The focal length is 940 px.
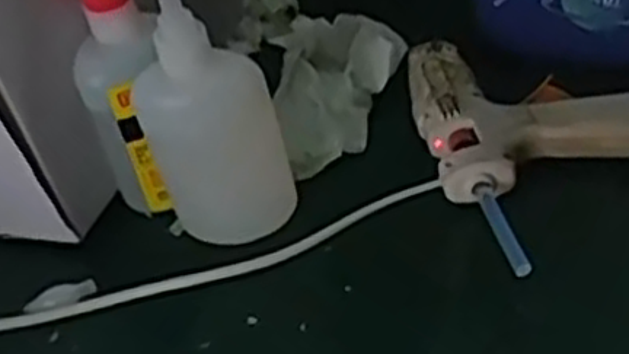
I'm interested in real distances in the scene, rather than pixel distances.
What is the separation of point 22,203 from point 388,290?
17.3cm

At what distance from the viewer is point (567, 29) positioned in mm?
517

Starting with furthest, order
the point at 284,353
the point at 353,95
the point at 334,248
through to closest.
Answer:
the point at 353,95 > the point at 334,248 > the point at 284,353

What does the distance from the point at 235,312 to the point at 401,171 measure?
0.112 metres

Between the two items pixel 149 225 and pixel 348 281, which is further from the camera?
pixel 149 225

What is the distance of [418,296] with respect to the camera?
16.47 inches

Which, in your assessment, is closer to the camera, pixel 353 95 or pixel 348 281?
pixel 348 281

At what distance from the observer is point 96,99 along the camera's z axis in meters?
0.453

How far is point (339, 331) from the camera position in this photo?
409mm

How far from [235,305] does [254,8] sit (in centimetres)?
24.4

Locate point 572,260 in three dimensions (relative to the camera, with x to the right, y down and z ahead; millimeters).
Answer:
(114, 36, 406)

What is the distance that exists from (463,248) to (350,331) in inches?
2.62

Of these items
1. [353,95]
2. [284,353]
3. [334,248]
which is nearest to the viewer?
[284,353]

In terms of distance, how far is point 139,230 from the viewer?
1.600 feet

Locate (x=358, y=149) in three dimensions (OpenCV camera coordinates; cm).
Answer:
(2.4, -1.4, 50.2)

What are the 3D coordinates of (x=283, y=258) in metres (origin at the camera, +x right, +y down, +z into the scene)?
(-0.014, 0.039, 0.458)

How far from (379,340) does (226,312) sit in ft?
0.241

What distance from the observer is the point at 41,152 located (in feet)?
1.473

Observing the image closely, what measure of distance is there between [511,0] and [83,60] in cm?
22.6

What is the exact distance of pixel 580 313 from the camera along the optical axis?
38.6cm

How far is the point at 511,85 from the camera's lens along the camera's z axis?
0.572 metres

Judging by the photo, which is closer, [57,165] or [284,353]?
[284,353]

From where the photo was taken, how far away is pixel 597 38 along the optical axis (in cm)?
51.0
